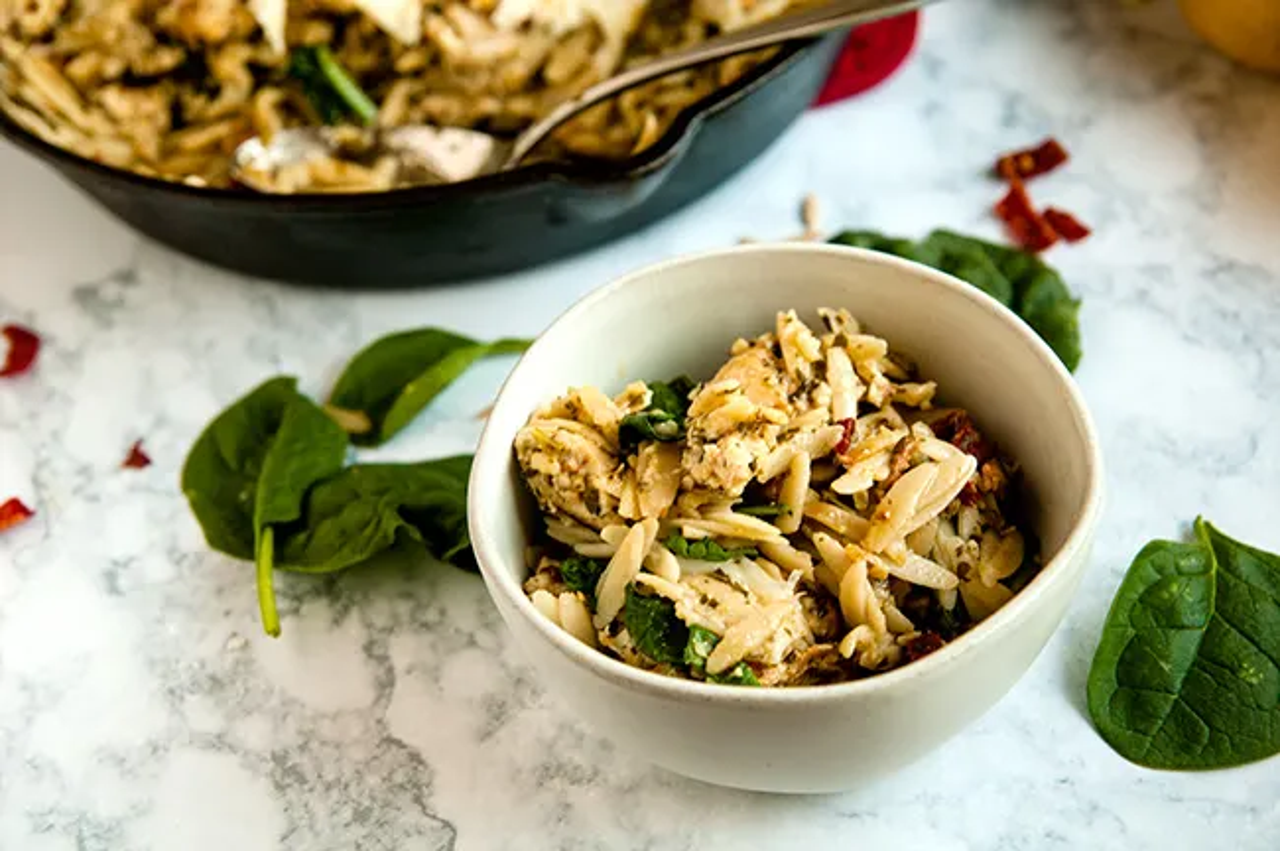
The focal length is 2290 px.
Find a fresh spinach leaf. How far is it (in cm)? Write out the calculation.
Position in the image: (995, 280)
Endpoints: (847, 231), (1078, 320)
Size in pixels = √((1078 − 847)² + (320 − 231)²) = 248 px
Actual size ≈ 6.3 cm
Distance = focal length × actual size / size in pixels = 2290 × 6.3 / 248 = 58.2 cm
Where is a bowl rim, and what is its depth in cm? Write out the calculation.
Position in the image: (833, 692)
Endpoints: (473, 538), (1099, 479)
Size in pixels = √((1099 − 473)² + (538 − 479)²) = 629 px
Actual size ≈ 12.0 cm
Distance = focal length × actual size / size in pixels = 2290 × 12.0 / 629 = 43.7 cm
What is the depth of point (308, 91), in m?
0.655
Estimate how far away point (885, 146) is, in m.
0.657
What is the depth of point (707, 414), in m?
0.470
